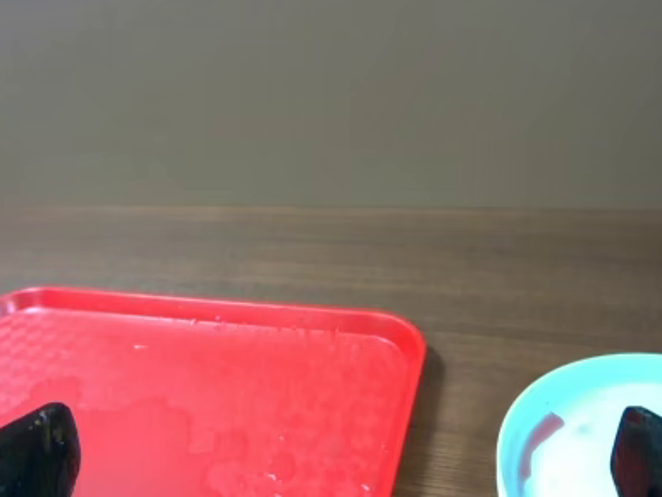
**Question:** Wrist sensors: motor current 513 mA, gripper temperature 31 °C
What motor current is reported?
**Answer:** The reported motor current is 513 mA.

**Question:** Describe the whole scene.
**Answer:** A red tray with a textured, wet-looking floor lies on the left of a brown wood-grain surface, and part of a light turquoise round dish is visible at the lower right. Behind them is a plain grey-brown backdrop. Dark gripper tips poke in at the lower left and lower right edges.

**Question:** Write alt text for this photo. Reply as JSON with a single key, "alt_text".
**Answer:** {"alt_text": "A wet red tray and a pale turquoise round dish on a brown wooden surface, with dark gripper tips at the lower corners."}

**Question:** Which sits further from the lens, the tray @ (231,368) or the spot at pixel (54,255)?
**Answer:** spot at pixel (54,255)

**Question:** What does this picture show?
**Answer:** It shows a red tray with wet patches beside a pale turquoise round dish on a brown wood-grain surface.

